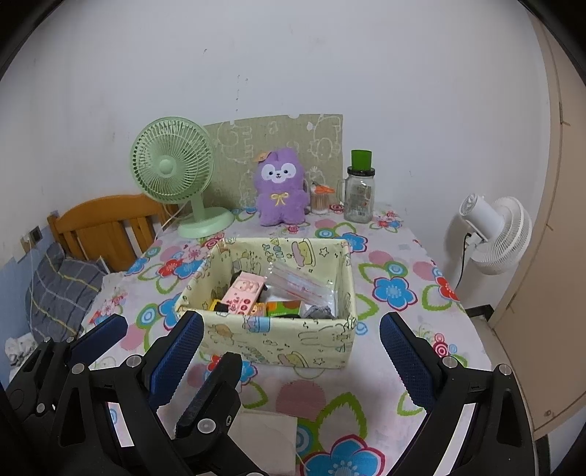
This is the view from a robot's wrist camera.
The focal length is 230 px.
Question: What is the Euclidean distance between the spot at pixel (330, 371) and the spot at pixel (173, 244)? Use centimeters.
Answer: 49.4 cm.

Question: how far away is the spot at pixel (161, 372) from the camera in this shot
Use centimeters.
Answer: 6.3 cm.

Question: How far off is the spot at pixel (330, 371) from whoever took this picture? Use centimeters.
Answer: 24.7 cm.

